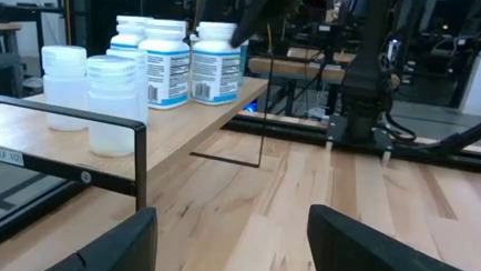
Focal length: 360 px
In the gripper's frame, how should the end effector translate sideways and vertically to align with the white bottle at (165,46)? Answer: Left: 4.3 cm / up: 4.1 cm.
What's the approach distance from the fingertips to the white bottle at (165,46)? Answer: 25.7 cm.
